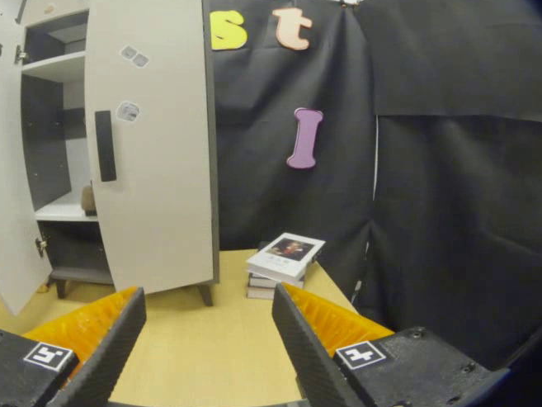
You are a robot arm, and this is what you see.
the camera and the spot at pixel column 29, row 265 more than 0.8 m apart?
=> no
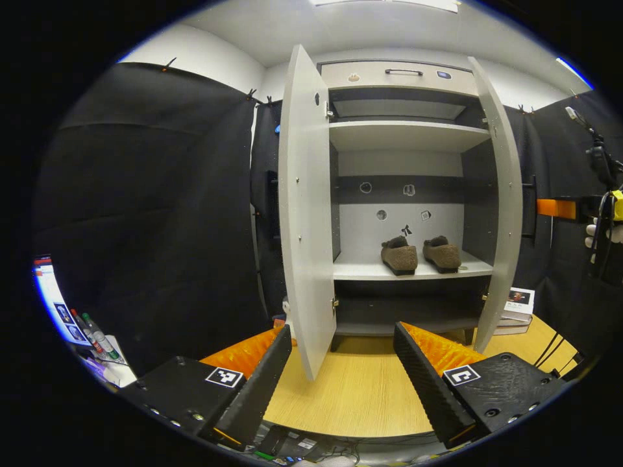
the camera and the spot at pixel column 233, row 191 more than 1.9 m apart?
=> no
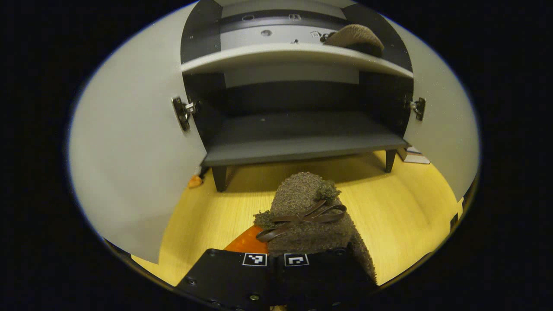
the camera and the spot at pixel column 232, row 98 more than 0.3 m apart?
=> yes
